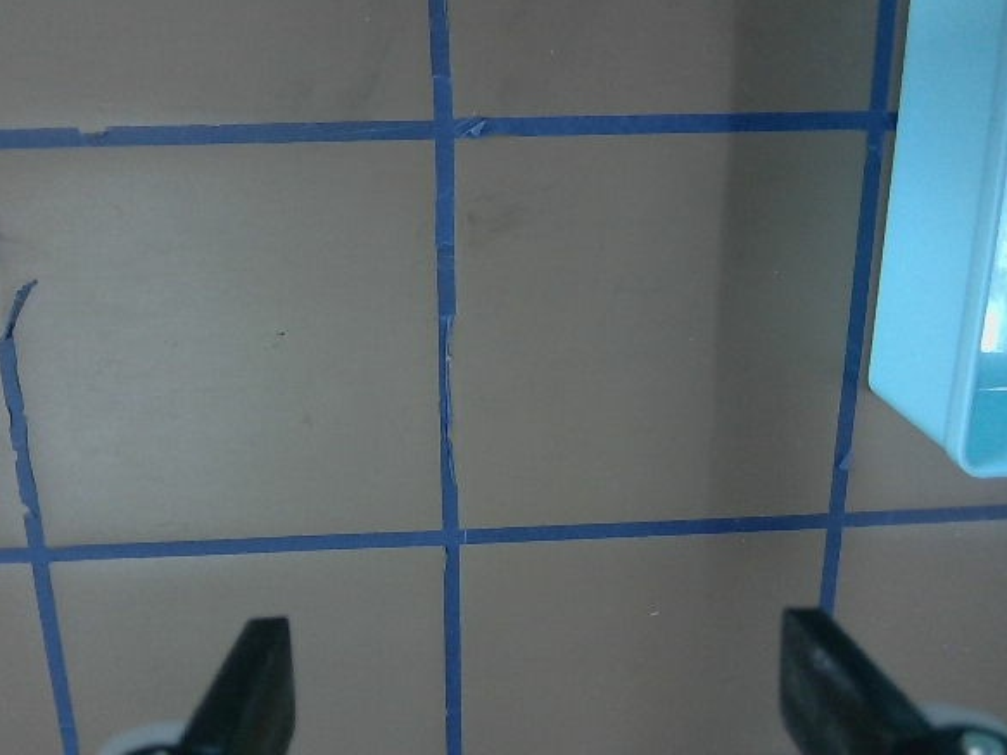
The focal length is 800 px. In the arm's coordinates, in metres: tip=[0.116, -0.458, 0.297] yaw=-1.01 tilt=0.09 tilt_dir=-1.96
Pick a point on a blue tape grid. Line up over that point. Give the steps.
Blue tape grid: at (446, 128)
Spot straight below the gripper: (467, 346)
Error right in the image ~ -0.009 m
Error up in the image ~ 0.120 m
Image right, in the arm's axes = (cos(yaw), sin(yaw)) = (cos(-1.01), sin(-1.01)) = (0.532, -0.847)
Image up, in the arm's axes = (-sin(yaw), cos(yaw)) = (0.847, 0.532)
Move = error right * image right + error up * image up = -0.009 * (0.532, -0.847) + 0.120 * (0.847, 0.532) = (0.097, 0.071) m
New position = tip + move = (0.116, -0.458) + (0.097, 0.071) = (0.213, -0.387) m
Distance to move = sqrt(0.097**2 + 0.071**2) = 0.120 m
Lined up before moving (within 0.02 m)? 0.120 >= 0.02, so no
